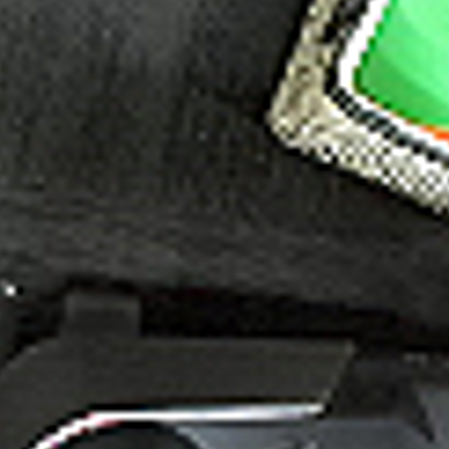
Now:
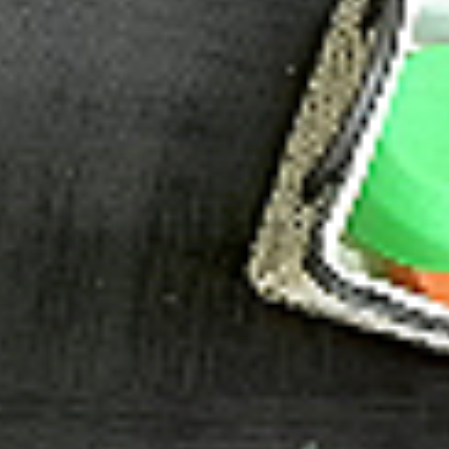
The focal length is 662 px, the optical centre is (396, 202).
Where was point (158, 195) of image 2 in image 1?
[194, 42]
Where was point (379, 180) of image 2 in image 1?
[389, 34]
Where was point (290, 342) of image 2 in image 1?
[304, 184]
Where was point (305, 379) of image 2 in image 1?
[314, 217]
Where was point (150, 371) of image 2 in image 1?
[181, 194]
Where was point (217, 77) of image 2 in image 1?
out of view
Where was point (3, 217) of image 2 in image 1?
[60, 45]
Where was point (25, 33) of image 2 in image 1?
out of view
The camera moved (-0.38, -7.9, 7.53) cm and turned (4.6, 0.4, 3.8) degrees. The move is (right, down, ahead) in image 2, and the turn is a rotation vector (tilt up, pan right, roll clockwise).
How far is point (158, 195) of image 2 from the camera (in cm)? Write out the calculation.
Same point in image 1: (194, 42)
Lens distortion: small
Without the rotation = (194, 42) rotated by (-4.6, -0.4, -3.8) degrees = (184, 111)
Shift in y = 111 - 195 = -84 px
Pixels from centre = 111 - 202 = -91 px
Depth = (focal length * move down - pixels from centre * move ahead) / shift = (662 * (-7.9) - (-91) * 7.53) / (-84) = (-5229.8 - (-685.23)) / (-84) = -4544.57 / (-84) = 54.1 cm
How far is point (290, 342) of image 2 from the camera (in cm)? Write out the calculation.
Same point in image 1: (304, 184)
Lens distortion: small
Without the rotation = (304, 184) rotated by (-4.6, -0.4, -3.8) degrees = (300, 243)
Shift in y = 243 - 342 = -99 px
Pixels from centre = 243 - 202 = 41 px
Depth = (focal length * move down - pixels from centre * move ahead) / shift = (662 * (-7.9) - 41 * 7.53) / (-99) = (-5229.8 - 308.73) / (-99) = -5538.53 / (-99) = 55.9 cm
